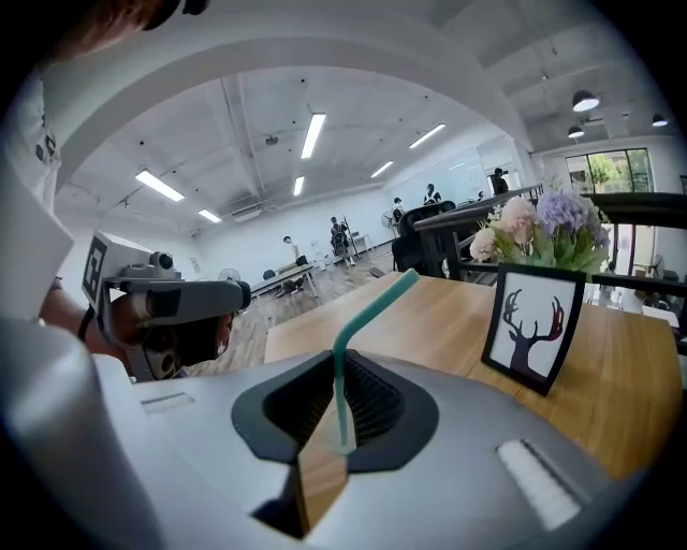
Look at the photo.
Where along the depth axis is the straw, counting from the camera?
0.10 m
